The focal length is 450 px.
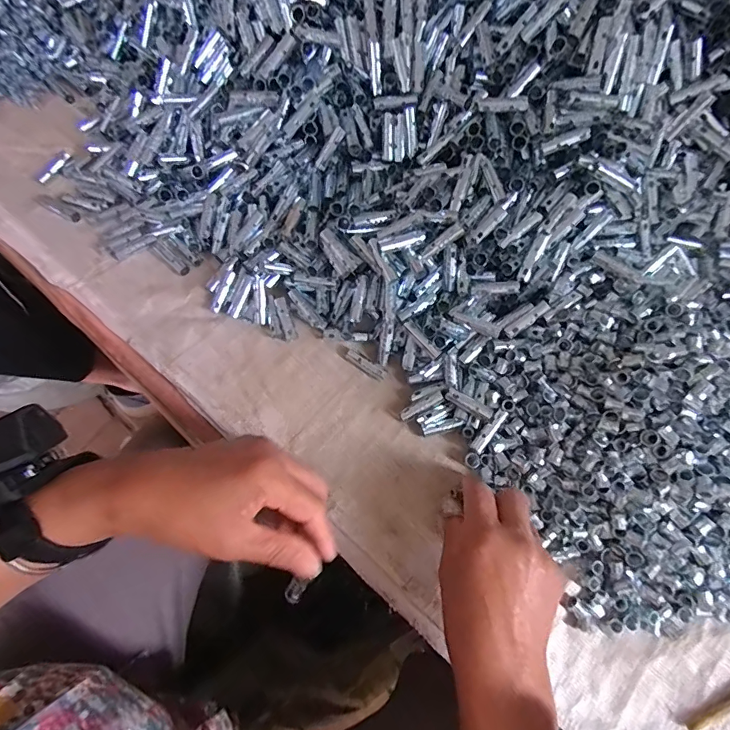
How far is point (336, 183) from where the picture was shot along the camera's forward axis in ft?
1.33

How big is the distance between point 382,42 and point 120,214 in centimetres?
27.9

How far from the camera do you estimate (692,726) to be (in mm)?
312

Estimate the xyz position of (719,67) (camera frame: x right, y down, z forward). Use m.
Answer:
(0.275, -0.230, 0.346)

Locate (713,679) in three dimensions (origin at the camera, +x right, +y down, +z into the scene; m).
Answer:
(0.250, 0.225, 0.320)

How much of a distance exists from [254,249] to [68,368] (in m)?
0.42

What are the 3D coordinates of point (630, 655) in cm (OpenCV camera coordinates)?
(19.4, 21.2, 32.6)

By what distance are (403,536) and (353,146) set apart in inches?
13.06

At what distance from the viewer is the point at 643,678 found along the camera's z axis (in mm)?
320

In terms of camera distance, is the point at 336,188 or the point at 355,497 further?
the point at 336,188

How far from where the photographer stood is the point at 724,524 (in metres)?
0.32

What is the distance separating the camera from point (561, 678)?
318 millimetres

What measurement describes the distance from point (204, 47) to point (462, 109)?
0.22 metres

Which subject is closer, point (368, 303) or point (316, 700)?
point (368, 303)

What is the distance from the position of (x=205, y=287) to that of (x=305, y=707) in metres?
0.46

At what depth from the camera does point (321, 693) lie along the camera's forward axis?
1.597 feet

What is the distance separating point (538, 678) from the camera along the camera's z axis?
259 mm

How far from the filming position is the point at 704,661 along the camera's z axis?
32.5cm

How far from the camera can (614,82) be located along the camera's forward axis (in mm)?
344

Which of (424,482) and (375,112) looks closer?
(424,482)

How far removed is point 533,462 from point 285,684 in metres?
0.38
